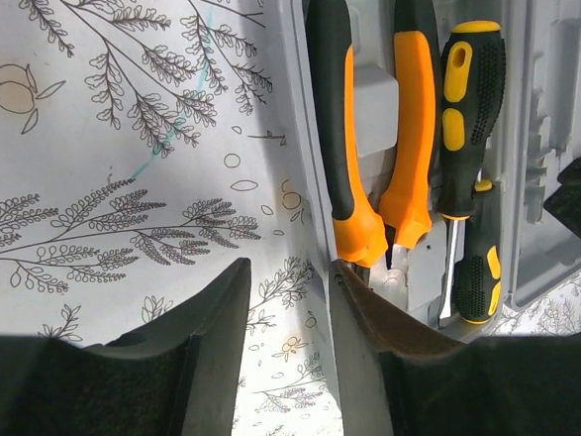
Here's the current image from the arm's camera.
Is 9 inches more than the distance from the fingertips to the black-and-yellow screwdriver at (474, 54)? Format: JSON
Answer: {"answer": true}
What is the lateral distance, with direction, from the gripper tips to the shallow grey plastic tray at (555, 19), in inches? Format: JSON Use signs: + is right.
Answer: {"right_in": 6.1}
